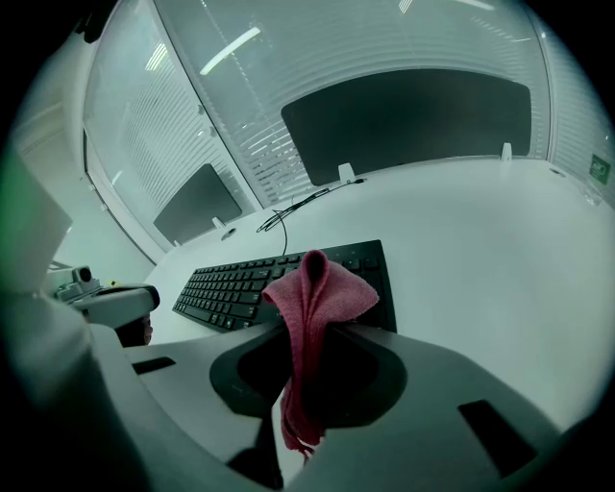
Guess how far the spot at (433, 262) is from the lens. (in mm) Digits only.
133

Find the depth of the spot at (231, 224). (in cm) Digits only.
57.4

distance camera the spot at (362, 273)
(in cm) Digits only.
14.5

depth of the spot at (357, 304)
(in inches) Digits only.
3.7

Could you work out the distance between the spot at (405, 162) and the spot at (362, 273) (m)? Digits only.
0.372

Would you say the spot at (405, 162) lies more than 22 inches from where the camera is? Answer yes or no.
No

